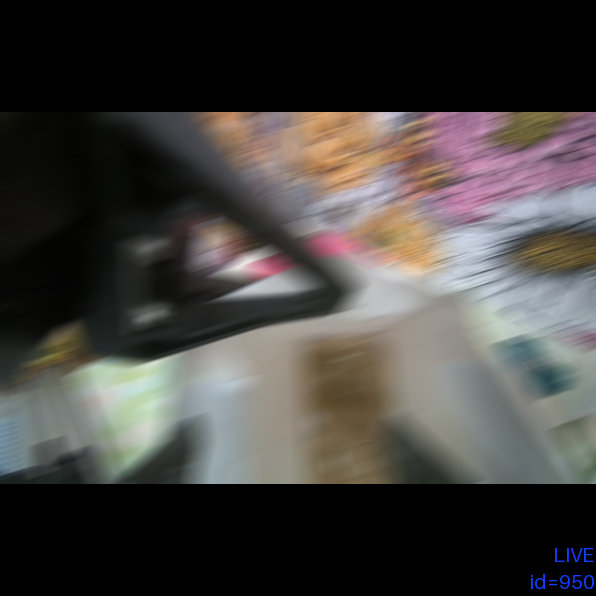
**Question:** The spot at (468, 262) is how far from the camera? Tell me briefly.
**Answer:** 48.1cm.

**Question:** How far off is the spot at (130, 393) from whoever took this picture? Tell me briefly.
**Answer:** Around 40.0cm.

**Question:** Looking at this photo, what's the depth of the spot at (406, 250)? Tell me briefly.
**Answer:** Its depth is about 56.4cm.

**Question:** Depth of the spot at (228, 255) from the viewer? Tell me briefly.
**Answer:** The camera is 65.2cm from the spot at (228, 255).

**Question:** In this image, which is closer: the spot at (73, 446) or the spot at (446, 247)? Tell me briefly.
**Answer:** That's the spot at (73, 446).

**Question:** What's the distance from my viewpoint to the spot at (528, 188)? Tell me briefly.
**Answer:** Around 35.8cm.

